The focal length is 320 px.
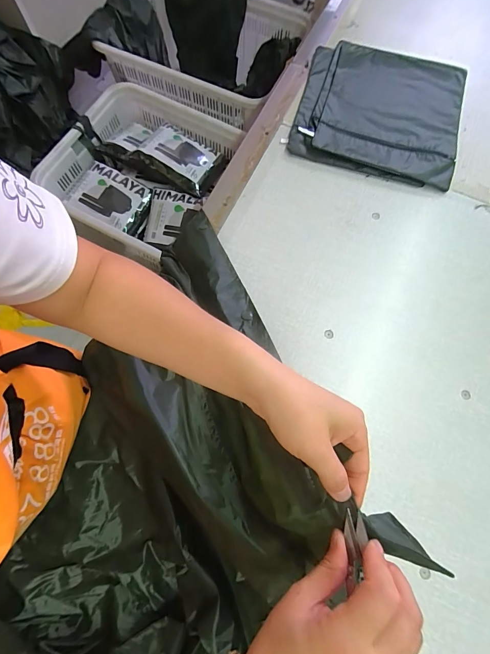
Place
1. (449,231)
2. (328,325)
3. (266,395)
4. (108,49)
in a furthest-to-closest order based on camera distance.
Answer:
1. (108,49)
2. (449,231)
3. (328,325)
4. (266,395)

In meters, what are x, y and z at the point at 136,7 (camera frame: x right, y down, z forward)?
(-0.430, -1.265, 1.249)

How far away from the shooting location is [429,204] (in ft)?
1.922

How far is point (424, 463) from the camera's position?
45.4 centimetres

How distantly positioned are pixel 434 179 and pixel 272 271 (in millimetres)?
360

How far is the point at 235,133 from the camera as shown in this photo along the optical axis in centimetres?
116.3

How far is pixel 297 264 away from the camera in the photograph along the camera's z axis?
1.761ft

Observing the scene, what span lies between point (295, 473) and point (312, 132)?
0.602 metres

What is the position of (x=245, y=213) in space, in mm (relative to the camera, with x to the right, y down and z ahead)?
(1, -199, 559)

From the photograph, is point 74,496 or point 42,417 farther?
point 74,496

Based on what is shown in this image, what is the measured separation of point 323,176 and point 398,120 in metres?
0.220

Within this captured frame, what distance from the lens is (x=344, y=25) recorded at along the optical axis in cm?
72.3

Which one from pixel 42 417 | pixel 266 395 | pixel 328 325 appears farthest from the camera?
pixel 328 325

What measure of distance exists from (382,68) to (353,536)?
2.890ft

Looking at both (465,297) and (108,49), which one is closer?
(465,297)

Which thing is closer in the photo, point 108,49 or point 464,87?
point 464,87

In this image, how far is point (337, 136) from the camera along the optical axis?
613 mm

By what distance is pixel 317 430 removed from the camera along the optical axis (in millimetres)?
226

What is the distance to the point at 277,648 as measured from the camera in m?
0.200

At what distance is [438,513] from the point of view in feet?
1.431

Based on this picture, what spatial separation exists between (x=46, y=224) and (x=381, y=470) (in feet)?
1.599

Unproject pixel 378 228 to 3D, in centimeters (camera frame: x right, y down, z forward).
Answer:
(23.6, -17.5, 56.5)

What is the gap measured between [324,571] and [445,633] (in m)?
0.324
